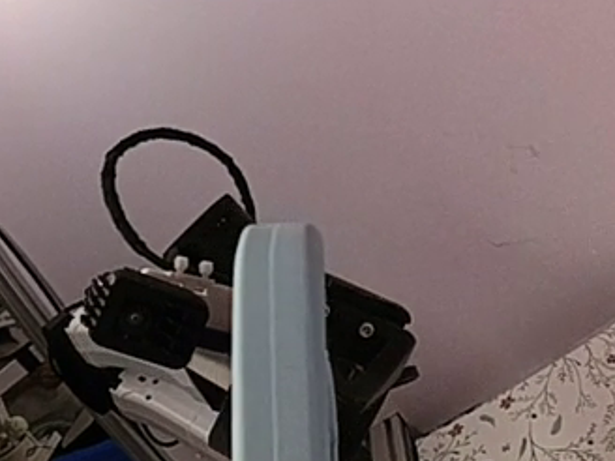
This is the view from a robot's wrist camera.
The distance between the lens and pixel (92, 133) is 67.2 cm.
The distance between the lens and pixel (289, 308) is 8.2 cm.
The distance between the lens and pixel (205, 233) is 36.2 cm.
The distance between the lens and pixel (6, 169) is 68.5 cm.
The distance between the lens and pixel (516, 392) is 66.2 cm.
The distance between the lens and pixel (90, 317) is 27.2 cm.
